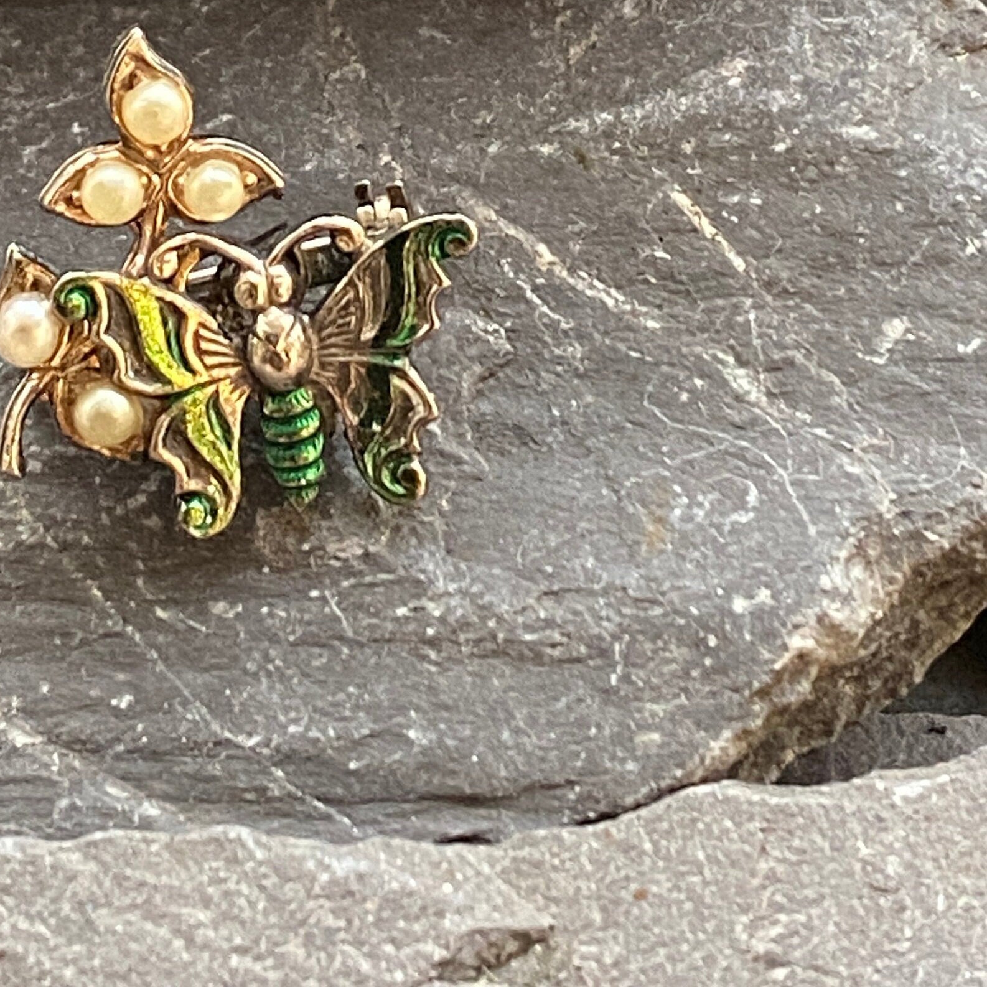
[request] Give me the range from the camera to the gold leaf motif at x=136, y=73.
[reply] 0.122 m
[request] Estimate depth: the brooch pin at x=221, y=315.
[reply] 0.129 m
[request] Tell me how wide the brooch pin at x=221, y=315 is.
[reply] 0.022 m
